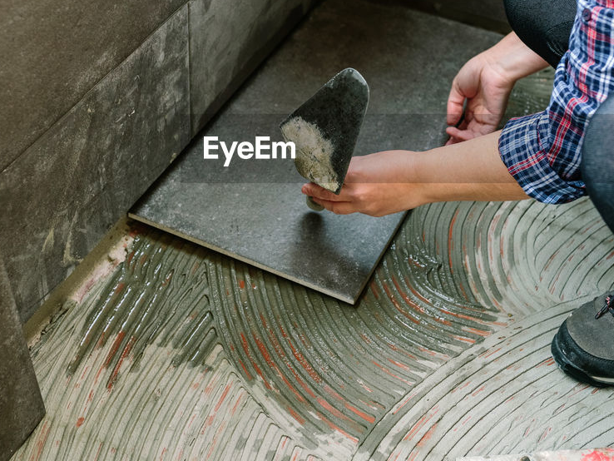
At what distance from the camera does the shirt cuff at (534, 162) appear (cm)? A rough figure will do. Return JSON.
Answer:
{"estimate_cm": 122}
